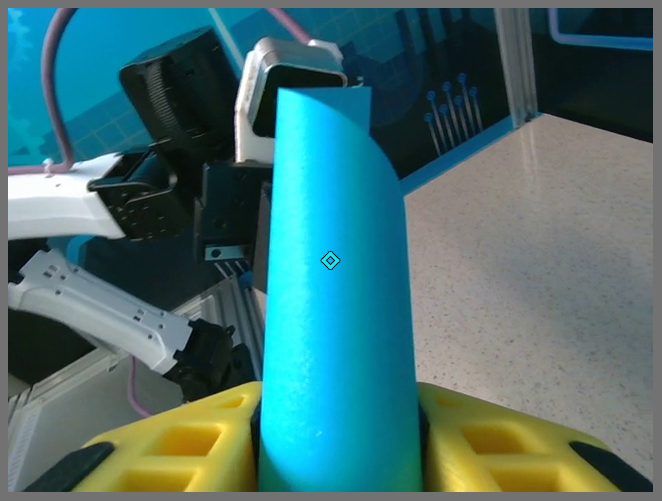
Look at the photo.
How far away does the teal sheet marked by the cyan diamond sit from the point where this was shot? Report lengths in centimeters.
7.1 cm, roughly.
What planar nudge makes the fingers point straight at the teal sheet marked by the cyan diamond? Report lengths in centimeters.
0.2 cm left and 4.0 cm up, roughly.
